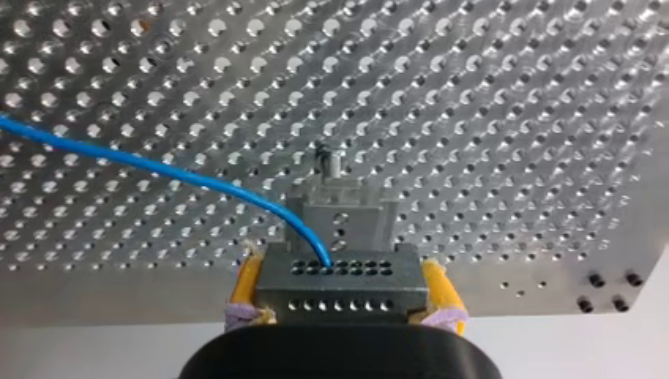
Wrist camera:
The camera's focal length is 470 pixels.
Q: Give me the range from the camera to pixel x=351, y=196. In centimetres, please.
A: Approximately 18.6 centimetres
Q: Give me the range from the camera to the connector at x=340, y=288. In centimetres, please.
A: Approximately 11.3 centimetres
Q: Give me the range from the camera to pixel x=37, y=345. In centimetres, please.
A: Approximately 40.4 centimetres
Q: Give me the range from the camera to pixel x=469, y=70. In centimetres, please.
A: Approximately 26.8 centimetres
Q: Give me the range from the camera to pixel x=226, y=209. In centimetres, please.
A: Approximately 32.2 centimetres
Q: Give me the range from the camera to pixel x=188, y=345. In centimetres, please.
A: Approximately 40.9 centimetres
